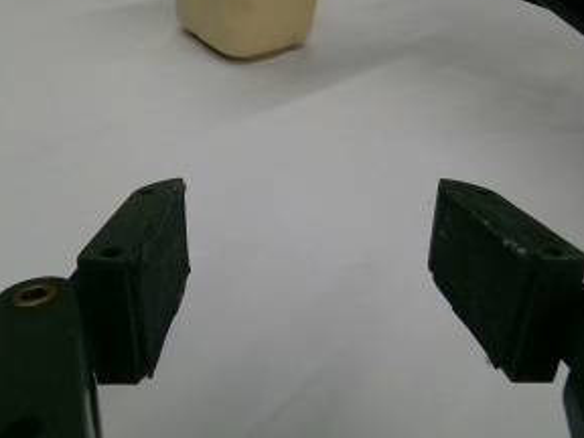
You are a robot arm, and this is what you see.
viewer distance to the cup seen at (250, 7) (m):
0.271
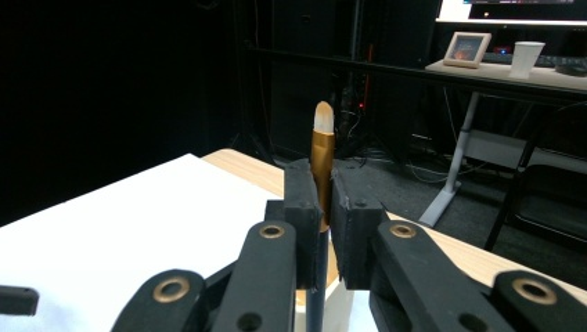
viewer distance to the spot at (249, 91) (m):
1.547
